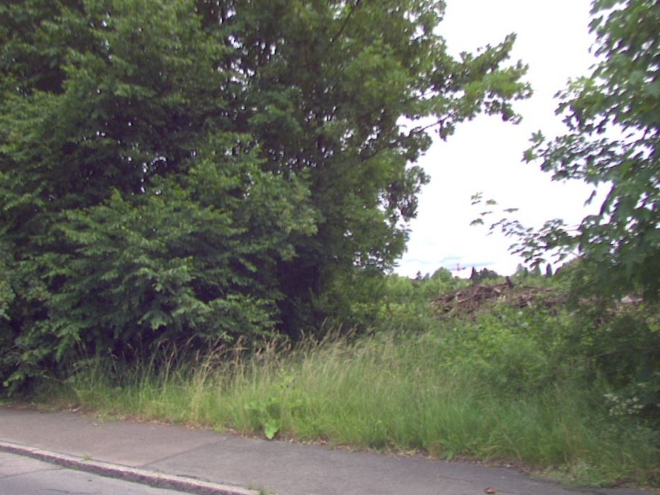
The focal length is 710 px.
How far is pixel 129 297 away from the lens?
33.6ft

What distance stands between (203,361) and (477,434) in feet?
19.7

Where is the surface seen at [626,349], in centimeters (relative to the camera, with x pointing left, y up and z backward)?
(-301, -104, -780)

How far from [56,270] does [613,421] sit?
7.78 meters

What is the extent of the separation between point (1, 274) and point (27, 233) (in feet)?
3.42

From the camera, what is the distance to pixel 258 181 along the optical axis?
13001 mm

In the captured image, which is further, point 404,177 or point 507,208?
point 404,177

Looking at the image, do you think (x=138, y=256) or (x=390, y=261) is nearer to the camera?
(x=138, y=256)

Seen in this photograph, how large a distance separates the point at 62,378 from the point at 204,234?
3643 millimetres

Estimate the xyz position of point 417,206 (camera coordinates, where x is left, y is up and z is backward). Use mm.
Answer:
(-2412, 1105, -21104)

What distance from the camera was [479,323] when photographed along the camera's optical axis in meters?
14.2

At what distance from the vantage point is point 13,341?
34.3ft

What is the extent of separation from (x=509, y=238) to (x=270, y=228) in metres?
5.06

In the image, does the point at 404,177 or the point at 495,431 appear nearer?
the point at 495,431

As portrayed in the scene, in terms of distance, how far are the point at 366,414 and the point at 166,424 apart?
2.77 m

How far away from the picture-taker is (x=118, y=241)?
34.0 ft

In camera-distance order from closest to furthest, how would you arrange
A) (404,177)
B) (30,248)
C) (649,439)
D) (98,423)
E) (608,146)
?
(649,439)
(608,146)
(98,423)
(30,248)
(404,177)

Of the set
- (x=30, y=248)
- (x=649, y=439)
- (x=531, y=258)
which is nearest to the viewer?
(x=649, y=439)

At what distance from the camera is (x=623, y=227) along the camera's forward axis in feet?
22.9

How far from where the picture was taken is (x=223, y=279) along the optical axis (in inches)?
436

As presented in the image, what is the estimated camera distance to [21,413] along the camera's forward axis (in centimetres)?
1031

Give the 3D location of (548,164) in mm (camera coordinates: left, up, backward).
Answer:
(-2323, 855, -8305)

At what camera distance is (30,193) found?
1130cm
